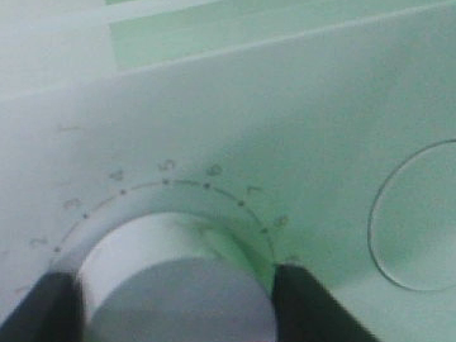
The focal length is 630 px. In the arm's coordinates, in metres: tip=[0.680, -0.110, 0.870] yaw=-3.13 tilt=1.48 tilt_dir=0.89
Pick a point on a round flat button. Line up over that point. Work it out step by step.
Round flat button: at (441, 215)
Where the gripper would land: (163, 320)
Offset right in the picture ≈ -0.013 m, ignoring height (the point only appears right of the landing spot because of the viewpoint)
Offset up in the picture ≈ -0.003 m
Picture right, in the arm's axes = (cos(yaw), sin(yaw)) = (cos(-3.13), sin(-3.13)) = (-1.000, -0.012)
Picture up, in the arm's axes = (-sin(yaw), cos(yaw)) = (0.012, -1.000)
Move = offset right × picture right + offset up × picture up = -0.013 × (-1.000, -0.012) + (-0.003) × (0.012, -1.000) = (0.013, 0.003) m
New position = tip + move = (0.680, -0.110) + (0.013, 0.003) = (0.693, -0.107) m
Length of the move = √(0.013² + 0.003²) = 0.013 m
Lined up to begin with (within 0.02 m)? 0.013 < 0.02, so yes
